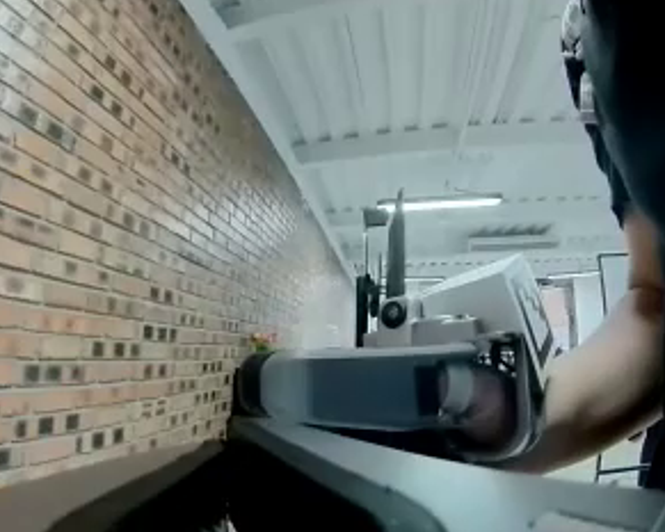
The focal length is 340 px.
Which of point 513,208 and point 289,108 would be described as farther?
point 513,208

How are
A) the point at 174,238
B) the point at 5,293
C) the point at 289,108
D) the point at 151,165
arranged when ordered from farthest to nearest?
1. the point at 289,108
2. the point at 174,238
3. the point at 151,165
4. the point at 5,293

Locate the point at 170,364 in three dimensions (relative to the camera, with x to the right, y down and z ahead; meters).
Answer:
(-0.542, 0.348, 1.068)

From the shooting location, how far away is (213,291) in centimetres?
141.2

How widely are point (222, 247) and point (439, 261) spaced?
15.459 ft

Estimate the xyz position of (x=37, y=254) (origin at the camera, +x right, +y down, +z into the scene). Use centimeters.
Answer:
(-62.2, -2.2, 56.0)

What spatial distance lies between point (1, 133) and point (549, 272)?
288.15 inches

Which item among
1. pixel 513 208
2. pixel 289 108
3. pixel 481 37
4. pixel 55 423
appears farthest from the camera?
pixel 513 208

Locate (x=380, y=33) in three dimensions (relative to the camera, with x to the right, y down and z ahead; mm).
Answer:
(385, -1506, 2059)

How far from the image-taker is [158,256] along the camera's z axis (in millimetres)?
1021

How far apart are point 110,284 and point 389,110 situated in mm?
2791

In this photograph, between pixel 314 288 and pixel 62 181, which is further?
pixel 314 288

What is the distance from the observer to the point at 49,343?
0.582 meters

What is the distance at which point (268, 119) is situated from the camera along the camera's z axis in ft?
7.321

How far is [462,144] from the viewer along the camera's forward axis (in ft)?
10.603

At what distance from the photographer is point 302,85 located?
2.515m

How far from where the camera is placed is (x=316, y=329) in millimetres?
3818

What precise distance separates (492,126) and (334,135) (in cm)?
152.2

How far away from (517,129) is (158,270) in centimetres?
347.2

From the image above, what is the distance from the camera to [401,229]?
1.219 m

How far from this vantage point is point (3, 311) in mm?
472

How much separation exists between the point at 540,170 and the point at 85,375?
474.6 cm
